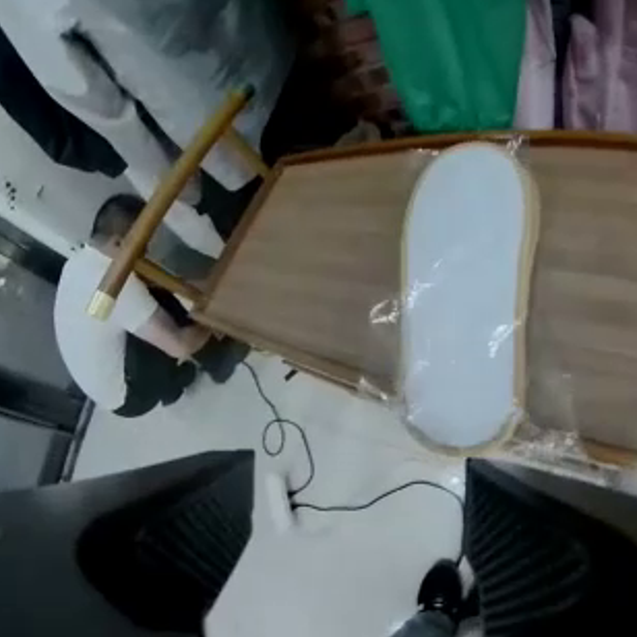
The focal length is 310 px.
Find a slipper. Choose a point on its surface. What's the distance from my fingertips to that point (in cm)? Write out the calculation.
Where the fingertips would meet: pixel (344, 451), depth ≈ 10.7 cm
Slipper: pixel (466, 286), depth ≈ 25.5 cm
Forward = object depth − fingertip depth = 25.5 − 10.7 = 14.8 cm
Right of the fingertips ≈ 9.3 cm
Down from the fingertips ≈ -6.9 cm
Total distance = √(forward² + right² + down²) = √(14.8² + 9.3² + (-6.9)²) = 18.8 cm
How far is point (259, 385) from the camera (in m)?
1.190
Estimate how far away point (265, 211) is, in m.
0.456
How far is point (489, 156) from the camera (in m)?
0.271
